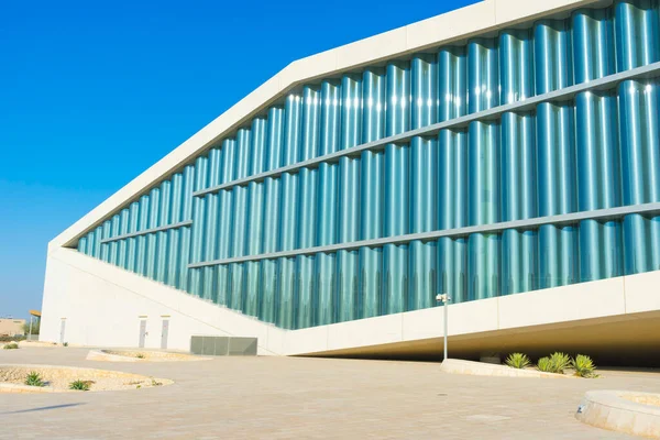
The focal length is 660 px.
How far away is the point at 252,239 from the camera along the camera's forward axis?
36281 millimetres

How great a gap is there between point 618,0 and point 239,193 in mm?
22185

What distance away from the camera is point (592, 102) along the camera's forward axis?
23844mm

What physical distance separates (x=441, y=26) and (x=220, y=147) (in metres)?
17.3

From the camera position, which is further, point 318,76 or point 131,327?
point 131,327

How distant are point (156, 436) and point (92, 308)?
44030 millimetres

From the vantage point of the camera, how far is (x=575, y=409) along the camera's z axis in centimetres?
1180

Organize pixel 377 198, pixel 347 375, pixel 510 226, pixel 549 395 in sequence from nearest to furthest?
pixel 549 395 → pixel 347 375 → pixel 510 226 → pixel 377 198

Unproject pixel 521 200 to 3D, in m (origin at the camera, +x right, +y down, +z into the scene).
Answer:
(7.34, -0.74, 25.12)

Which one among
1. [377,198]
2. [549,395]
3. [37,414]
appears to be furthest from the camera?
[377,198]

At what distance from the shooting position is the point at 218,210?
3962 cm

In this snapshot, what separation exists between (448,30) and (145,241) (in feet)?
90.0

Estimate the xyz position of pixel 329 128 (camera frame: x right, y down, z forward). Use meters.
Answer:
(-0.03, -4.66, 33.34)

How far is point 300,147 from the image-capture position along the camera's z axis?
114ft

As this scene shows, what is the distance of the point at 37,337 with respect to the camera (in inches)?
2414

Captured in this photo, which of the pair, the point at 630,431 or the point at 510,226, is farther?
the point at 510,226

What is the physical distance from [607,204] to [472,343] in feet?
26.1

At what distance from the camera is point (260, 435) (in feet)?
29.1

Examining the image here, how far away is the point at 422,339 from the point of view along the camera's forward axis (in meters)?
26.6

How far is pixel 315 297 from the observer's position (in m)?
32.1

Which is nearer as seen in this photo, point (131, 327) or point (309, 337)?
point (309, 337)

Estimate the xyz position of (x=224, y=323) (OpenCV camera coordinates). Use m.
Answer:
(-5.88, 5.82, 36.78)

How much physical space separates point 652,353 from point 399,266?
1094 cm
